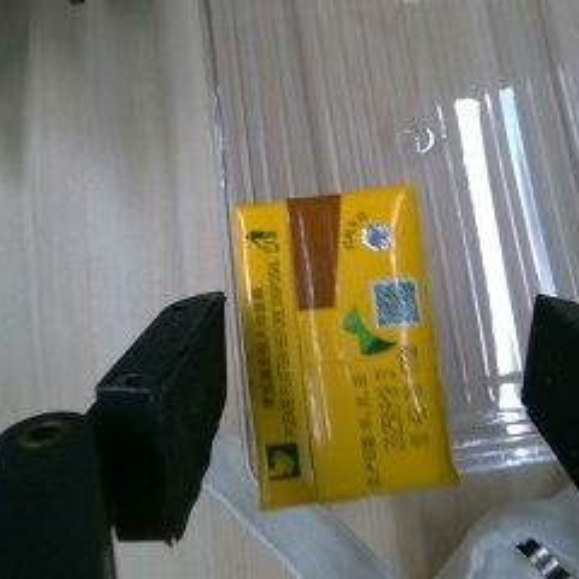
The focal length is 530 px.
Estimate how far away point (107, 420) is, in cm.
6.7
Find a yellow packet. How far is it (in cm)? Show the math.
Pixel: (348, 420)
Edges: (319, 199), (360, 495)
Apparent span = √((360 - 319)² + (495 - 199)²) = 299 px
Actual span ≈ 6.1 cm
Distance = focal length · actual span / apparent span = 530 · 6.1 / 299 = 10.8 cm
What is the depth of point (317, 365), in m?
0.10
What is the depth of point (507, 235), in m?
0.23
